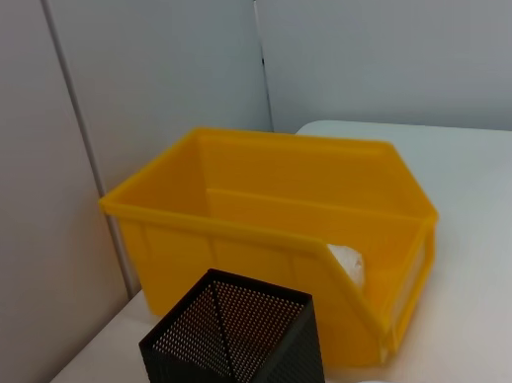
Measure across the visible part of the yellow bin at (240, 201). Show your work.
True size ≈ 23.8 cm
Opposite edges: (123, 235), (432, 261)
Size in pixels = √((432 − 123)² + (261 − 235)²) = 310 px
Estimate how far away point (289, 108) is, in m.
0.861
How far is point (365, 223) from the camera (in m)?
0.491
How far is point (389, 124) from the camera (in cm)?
76.8
